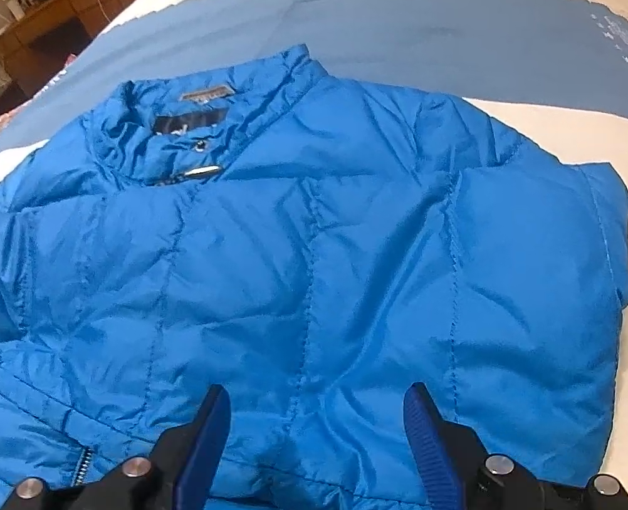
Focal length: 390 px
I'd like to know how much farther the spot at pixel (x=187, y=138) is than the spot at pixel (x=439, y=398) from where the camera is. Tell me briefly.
111 mm, approximately.
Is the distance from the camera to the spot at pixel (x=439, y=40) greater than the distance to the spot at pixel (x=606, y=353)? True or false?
true
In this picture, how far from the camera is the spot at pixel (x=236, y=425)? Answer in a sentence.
It's roughly 146 mm from the lens.
